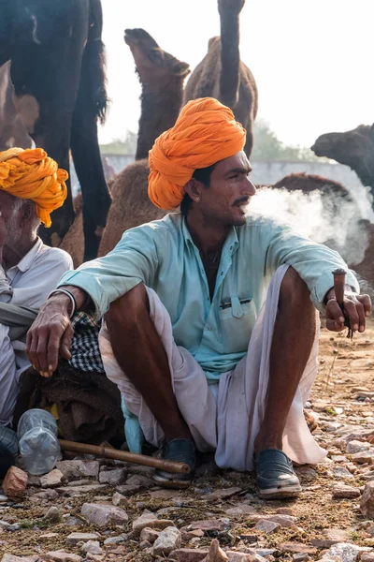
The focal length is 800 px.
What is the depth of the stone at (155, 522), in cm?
248.7
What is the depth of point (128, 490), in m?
2.938
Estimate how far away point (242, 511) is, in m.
2.639
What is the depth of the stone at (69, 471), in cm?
317.8
